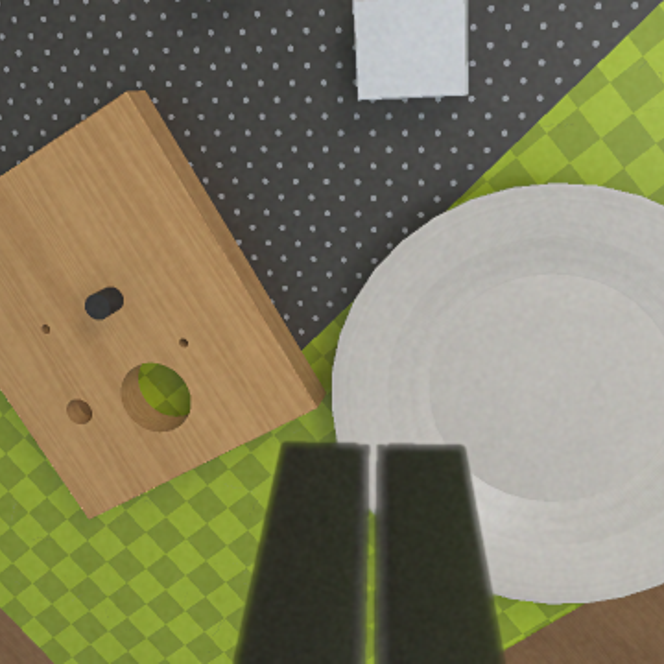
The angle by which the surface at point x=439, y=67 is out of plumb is 90°.
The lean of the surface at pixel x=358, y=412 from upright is 59°.
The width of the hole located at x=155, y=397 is 4 centimeters.
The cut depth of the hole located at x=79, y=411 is 1 centimeter.
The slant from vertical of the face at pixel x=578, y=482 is 90°.
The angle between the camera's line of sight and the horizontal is 69°.
